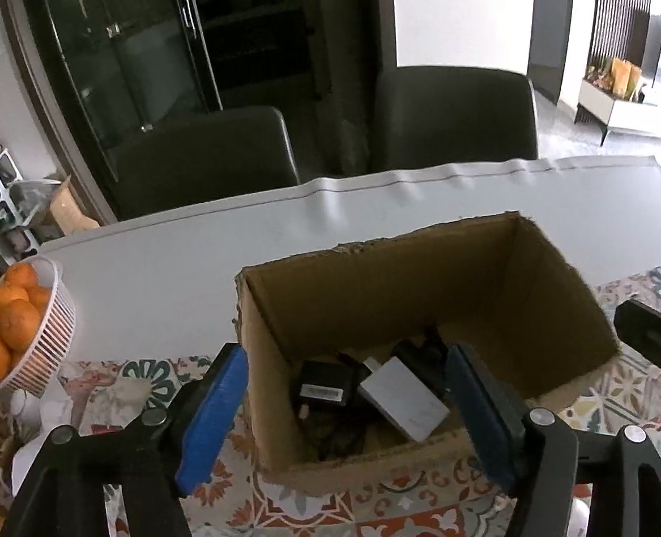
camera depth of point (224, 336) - 39 cm
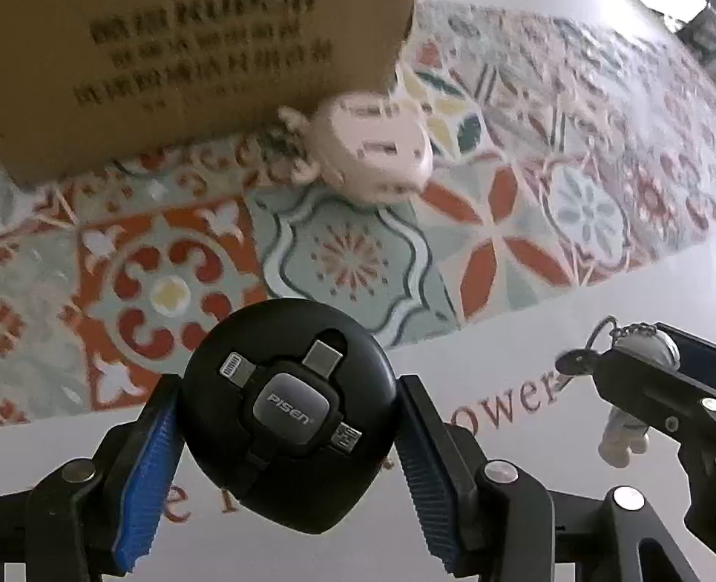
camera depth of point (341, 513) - 10 cm
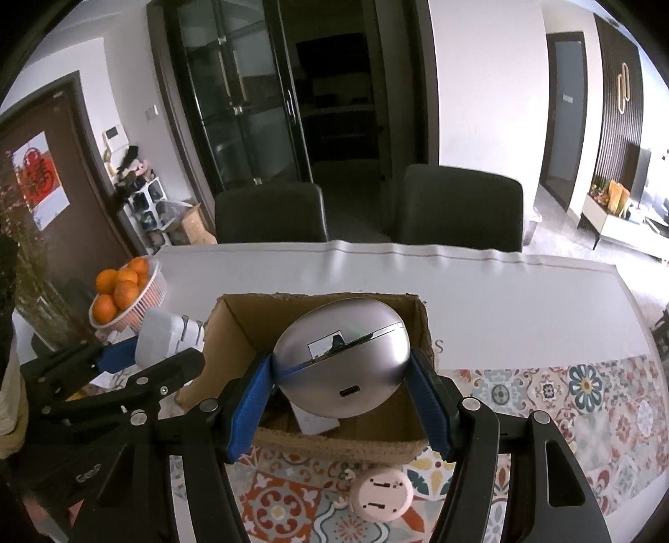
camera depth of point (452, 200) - 63 cm
